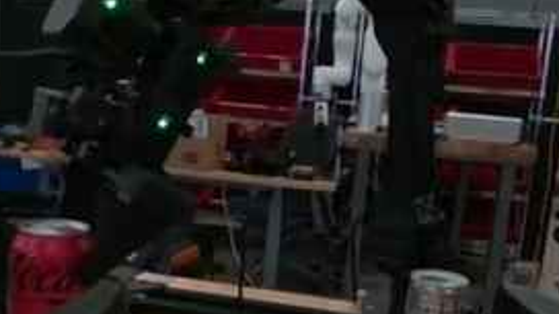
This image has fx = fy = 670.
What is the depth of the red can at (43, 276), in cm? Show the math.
Physical size ≈ 4.9 cm
Opposite edges: (8, 275), (72, 278)
Apparent size = sqrt((72 - 8)^2 + (278 - 275)^2) = 64 px
Depth = focal length * physical size / apparent size = 670 * 4.9 / 64 = 51.3 cm
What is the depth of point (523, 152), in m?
2.984
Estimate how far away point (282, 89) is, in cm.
386.8
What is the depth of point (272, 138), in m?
3.405
